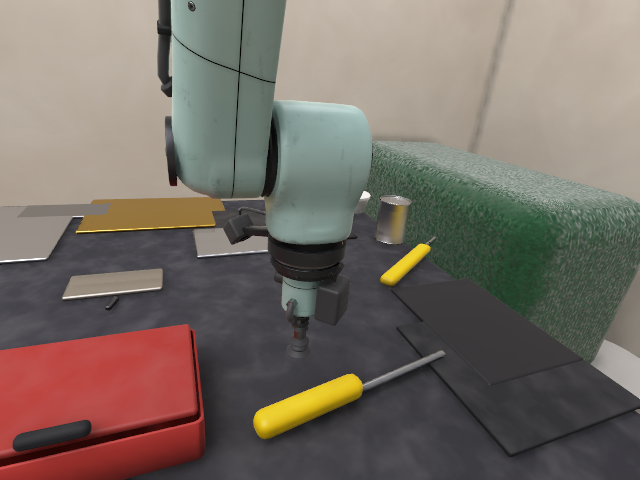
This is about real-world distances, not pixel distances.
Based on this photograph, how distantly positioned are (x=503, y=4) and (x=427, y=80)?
1.635 ft

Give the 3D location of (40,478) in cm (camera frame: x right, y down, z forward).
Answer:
(-22.1, 18.9, 28.8)

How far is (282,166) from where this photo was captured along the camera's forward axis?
0.818ft

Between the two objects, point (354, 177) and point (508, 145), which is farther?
point (508, 145)

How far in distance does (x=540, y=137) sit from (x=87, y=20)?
1.82 m

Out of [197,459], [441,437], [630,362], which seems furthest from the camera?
[630,362]

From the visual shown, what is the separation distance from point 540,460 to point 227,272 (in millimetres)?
524

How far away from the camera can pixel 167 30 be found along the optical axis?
0.21 metres

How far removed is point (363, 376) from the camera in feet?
1.52

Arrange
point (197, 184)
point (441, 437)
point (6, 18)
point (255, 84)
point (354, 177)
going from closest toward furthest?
point (255, 84)
point (197, 184)
point (354, 177)
point (441, 437)
point (6, 18)

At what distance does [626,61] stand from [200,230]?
1.57 metres

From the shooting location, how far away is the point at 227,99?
0.21 metres

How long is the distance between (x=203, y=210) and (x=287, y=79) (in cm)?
83.6

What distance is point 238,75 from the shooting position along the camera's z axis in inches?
7.99

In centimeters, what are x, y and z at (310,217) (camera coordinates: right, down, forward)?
(-0.7, -1.7, 28.3)

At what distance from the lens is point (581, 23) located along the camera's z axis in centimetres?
143.5

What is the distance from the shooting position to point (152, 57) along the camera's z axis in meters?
1.31

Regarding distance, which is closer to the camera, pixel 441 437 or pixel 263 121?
pixel 263 121

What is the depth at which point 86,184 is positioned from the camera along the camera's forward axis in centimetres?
140.0

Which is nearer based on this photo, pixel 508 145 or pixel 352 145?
pixel 352 145

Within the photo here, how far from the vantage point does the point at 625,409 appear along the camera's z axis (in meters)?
0.44

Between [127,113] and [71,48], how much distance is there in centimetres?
24.7

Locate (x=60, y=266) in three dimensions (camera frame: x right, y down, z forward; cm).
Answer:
(-45.6, 4.7, 64.0)
